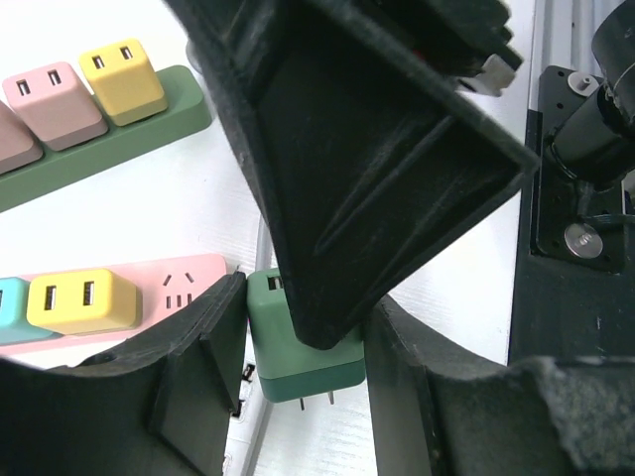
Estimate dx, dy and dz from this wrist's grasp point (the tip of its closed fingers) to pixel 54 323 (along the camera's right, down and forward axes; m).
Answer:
(-0.125, 0.024, 0.036)

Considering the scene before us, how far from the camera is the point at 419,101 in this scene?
7.7 cm

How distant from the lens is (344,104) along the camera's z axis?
8.2 cm

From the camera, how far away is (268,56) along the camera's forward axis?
7.1cm

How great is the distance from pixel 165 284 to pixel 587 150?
314 mm

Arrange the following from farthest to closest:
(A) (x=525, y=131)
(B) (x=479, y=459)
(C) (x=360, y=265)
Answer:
(A) (x=525, y=131), (C) (x=360, y=265), (B) (x=479, y=459)

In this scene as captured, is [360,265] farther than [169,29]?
No

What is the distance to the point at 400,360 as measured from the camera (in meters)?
0.076

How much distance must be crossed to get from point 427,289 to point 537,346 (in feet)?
0.280

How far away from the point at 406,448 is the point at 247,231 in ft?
0.755

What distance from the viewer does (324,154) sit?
0.087m

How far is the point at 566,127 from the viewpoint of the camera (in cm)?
30.6

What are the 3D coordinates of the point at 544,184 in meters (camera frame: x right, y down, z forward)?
(0.180, -0.046, 0.312)

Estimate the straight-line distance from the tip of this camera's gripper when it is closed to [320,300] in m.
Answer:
0.041

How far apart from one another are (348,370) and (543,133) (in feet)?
0.993

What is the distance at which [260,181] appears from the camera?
0.276 ft

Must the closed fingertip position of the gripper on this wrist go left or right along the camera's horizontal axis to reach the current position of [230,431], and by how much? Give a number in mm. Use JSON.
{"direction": "left", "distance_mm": 21}

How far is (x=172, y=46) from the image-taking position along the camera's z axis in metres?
0.346

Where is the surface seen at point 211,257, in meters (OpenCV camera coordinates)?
(-0.070, 0.010, 0.248)

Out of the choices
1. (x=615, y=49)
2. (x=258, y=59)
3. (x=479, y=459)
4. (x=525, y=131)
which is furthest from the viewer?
(x=525, y=131)

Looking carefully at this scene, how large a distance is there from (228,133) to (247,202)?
0.695ft

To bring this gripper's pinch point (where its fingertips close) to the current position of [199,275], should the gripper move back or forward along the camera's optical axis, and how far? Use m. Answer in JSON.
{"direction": "forward", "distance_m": 0.094}

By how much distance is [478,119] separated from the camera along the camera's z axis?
7.4cm

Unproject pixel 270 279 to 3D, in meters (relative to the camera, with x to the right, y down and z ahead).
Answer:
(-0.018, 0.013, 0.138)

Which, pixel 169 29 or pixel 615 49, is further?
pixel 169 29

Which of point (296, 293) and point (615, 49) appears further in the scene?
point (615, 49)
